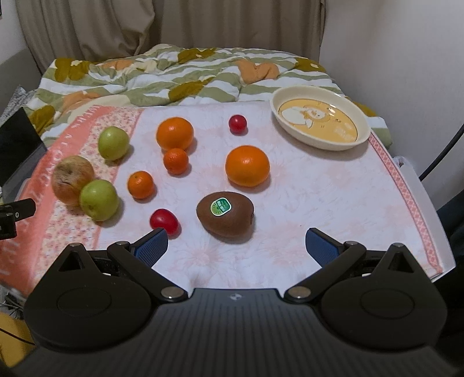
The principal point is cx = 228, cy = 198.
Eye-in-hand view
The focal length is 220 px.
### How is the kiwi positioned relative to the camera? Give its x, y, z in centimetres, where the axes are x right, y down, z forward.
(-1.0, 3.6, 22.0)

